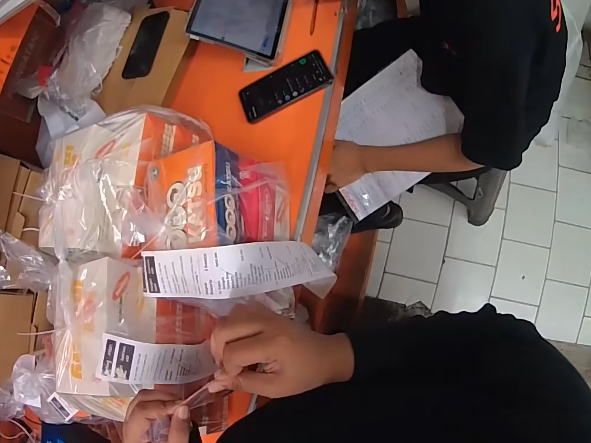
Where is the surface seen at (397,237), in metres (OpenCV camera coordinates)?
(0.363, 0.058, 1.244)

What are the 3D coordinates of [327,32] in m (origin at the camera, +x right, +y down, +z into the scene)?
(0.065, -0.329, 0.571)

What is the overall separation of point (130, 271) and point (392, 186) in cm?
47.6

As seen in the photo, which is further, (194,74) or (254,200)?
(194,74)

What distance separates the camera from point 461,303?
1.115 m

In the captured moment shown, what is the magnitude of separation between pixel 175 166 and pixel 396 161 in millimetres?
377

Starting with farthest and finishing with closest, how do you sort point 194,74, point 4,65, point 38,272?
point 194,74 > point 38,272 > point 4,65

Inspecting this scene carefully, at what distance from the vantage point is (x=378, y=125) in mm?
650

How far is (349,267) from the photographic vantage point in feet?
3.710

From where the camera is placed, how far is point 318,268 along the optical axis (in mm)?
476

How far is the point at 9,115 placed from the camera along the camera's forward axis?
687 millimetres

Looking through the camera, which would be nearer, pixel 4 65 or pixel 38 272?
pixel 4 65

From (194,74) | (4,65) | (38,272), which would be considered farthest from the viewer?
(194,74)

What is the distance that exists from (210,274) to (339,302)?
83.3 centimetres

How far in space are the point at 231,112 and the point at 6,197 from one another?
0.475 metres

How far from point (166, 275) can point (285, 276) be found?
134mm

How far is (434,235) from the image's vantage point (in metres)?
1.198

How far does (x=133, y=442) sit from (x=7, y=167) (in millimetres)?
563

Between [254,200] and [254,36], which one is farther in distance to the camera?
[254,36]

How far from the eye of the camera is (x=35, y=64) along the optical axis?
0.723 meters

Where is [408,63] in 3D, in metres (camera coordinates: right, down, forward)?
(0.221, -0.291, 0.611)

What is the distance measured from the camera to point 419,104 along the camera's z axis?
23.84 inches

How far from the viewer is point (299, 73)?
570 millimetres
